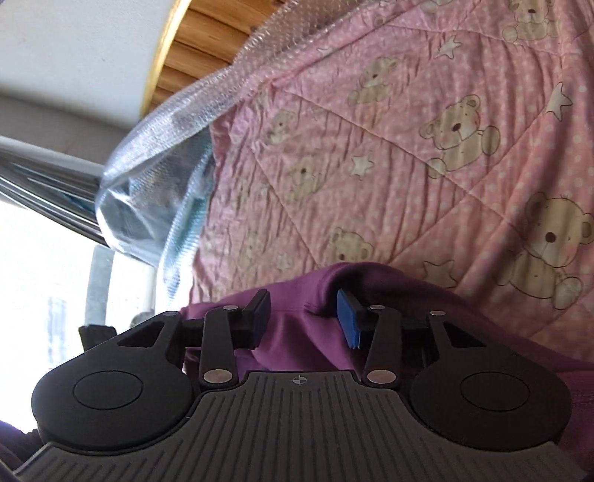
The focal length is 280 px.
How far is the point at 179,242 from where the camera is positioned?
677mm

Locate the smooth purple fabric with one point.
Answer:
(293, 333)

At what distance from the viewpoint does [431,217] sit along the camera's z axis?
15.5 cm

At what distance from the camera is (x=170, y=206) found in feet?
2.321

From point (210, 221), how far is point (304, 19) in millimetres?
382

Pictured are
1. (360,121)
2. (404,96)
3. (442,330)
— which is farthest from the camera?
(360,121)

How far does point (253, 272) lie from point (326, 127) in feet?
0.586

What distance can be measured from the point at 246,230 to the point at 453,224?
0.267m

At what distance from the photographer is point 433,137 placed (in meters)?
0.162

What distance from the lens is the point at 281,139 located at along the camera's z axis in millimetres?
333

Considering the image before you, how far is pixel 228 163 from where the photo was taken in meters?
0.485

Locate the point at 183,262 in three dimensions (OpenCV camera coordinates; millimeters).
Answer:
(-295, 64, 633)

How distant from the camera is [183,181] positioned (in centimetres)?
64.9

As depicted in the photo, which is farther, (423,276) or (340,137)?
(340,137)

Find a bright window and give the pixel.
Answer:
(37,278)

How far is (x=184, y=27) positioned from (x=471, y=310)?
43.7 cm

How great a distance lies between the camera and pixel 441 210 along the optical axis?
150 millimetres

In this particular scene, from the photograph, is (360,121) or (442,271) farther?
(360,121)

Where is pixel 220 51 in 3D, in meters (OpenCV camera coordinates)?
(-0.122, -0.271, 0.325)
